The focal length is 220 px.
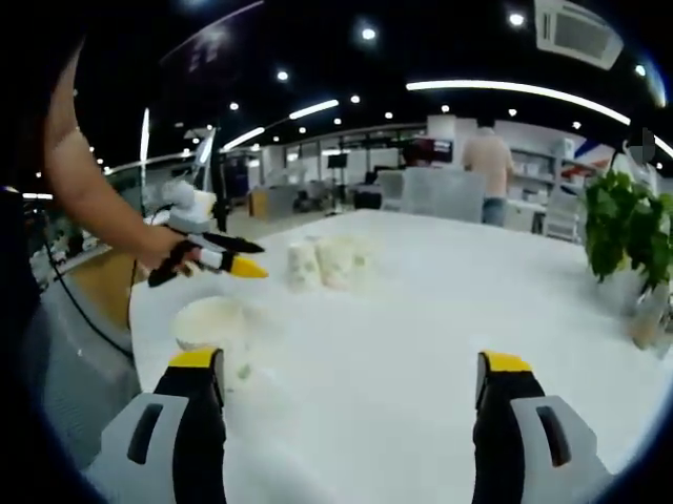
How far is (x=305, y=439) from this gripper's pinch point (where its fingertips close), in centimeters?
11.7

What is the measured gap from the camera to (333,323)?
312 millimetres

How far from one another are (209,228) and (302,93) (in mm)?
4575

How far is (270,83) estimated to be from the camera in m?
2.913

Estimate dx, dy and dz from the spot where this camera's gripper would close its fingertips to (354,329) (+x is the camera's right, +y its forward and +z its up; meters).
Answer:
(0.000, 0.172, -0.048)

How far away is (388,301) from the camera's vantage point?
1.187 feet

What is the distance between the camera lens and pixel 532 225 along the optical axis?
6.275ft

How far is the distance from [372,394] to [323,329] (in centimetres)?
12.7

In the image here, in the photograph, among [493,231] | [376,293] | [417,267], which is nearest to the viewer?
[376,293]

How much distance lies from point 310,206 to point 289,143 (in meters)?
1.925

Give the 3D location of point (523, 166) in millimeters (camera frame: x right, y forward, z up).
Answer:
(3694, 3303, 1867)

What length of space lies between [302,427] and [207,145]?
0.736 meters

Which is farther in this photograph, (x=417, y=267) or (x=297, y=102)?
(x=297, y=102)

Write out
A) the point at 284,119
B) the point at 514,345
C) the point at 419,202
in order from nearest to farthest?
the point at 514,345, the point at 419,202, the point at 284,119

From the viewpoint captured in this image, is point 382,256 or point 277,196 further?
point 277,196

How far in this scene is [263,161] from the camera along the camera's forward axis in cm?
538.5

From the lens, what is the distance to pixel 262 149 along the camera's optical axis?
5.329 m

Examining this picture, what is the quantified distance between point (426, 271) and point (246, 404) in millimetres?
423

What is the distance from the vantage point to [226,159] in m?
5.117

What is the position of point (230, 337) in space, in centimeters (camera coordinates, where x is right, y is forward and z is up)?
(-9.3, 15.3, -6.6)

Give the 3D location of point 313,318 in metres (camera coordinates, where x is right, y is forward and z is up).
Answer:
(-0.049, 0.323, -0.095)

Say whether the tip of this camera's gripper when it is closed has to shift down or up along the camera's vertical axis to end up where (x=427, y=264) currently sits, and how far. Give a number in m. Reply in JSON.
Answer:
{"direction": "up", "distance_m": 0.034}

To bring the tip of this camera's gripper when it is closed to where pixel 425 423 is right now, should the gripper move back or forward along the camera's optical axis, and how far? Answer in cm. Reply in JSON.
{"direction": "forward", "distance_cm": 2.5}

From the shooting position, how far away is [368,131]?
17.695 feet

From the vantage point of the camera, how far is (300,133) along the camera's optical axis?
549.3 centimetres

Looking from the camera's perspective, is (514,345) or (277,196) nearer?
(514,345)

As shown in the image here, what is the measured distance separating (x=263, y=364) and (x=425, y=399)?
18.6 cm
